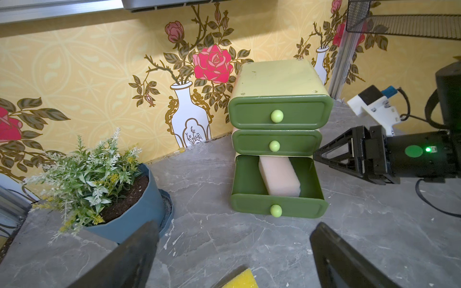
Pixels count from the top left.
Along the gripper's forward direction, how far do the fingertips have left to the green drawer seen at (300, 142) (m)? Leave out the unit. 0.228
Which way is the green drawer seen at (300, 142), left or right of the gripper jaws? right
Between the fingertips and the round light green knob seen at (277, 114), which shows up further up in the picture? the round light green knob seen at (277, 114)
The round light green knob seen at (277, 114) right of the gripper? yes
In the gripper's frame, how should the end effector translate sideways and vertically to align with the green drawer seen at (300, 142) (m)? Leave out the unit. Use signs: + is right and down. [0.139, 0.065]
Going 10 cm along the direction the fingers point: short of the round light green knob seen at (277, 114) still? yes
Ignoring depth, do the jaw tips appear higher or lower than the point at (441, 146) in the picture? lower
